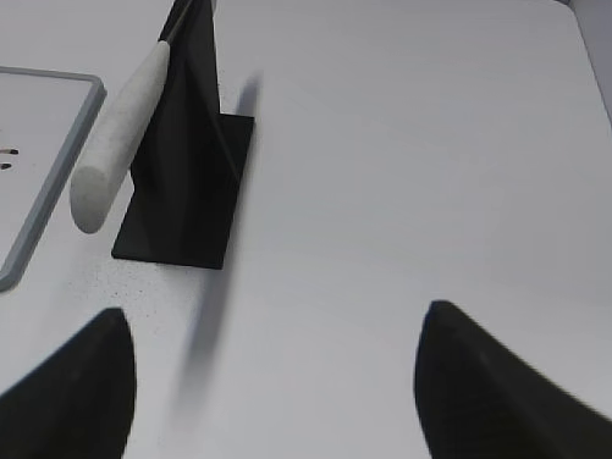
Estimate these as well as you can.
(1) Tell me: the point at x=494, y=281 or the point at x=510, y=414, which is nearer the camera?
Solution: the point at x=510, y=414
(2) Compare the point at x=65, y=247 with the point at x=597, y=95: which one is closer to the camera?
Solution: the point at x=65, y=247
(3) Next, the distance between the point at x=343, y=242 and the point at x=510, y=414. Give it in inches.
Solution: 13.8 in
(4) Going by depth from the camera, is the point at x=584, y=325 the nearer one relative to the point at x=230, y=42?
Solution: yes
